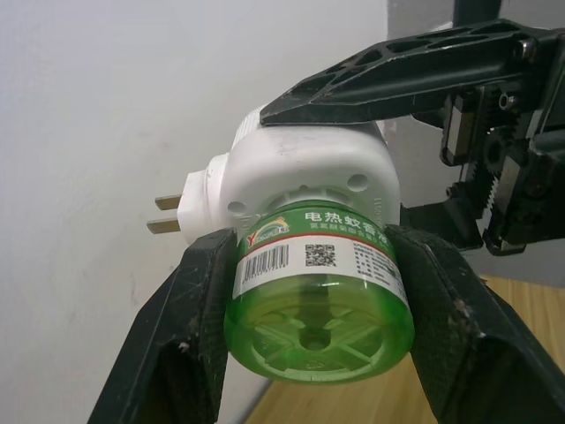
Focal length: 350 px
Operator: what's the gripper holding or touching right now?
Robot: a white plug-in mosquito repellent heater with a green bottle
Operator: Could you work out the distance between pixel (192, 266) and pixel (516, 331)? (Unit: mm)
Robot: 61 millimetres.
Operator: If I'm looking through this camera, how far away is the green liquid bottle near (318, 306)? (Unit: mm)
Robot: 67 millimetres.
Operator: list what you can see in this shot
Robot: A white plug-in heater with a green labelled bottle, black gripper parts, a pale wall and a wood-look surface.
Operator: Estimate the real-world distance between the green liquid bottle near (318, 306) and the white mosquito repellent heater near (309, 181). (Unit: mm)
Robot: 35 millimetres.
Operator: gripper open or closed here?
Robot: It's partly open, with its fingers closed around the object.
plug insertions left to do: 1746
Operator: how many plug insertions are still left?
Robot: There are 1746 plug insertions left.
